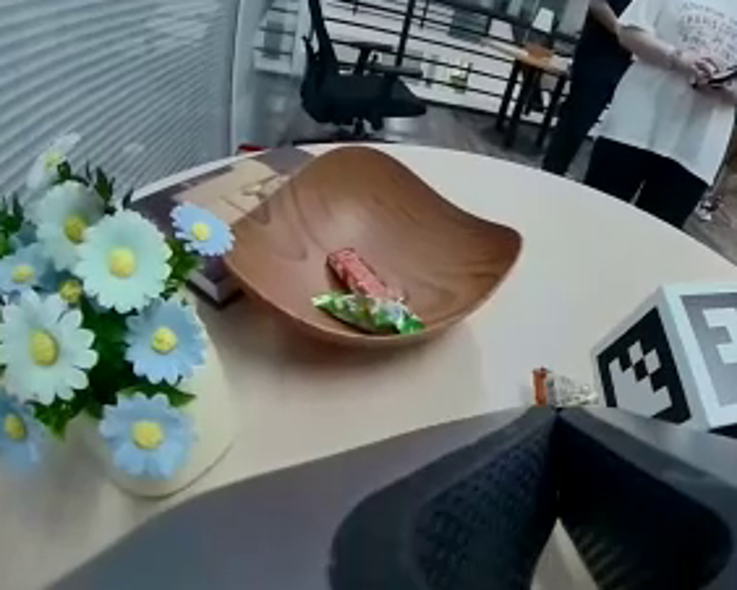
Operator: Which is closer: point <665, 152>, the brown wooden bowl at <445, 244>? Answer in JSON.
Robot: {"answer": "brown wooden bowl at <445, 244>"}
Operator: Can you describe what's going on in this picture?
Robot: A dark gripper reaches over a round, pale table holding a wooden bowl with wrapped items inside, a pot of artificial-looking daisies and a cube with black-and-white markers, with an office chair and people in the background.
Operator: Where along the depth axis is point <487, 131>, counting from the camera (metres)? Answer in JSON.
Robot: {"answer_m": 2.840}
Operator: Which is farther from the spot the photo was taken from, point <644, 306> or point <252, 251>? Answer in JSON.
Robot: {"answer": "point <252, 251>"}
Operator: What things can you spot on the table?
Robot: A bowl, small wrapped items, potted flowers, a book-like object and a marker cube.
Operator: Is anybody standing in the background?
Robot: Yes, there are people standing at the upper right.
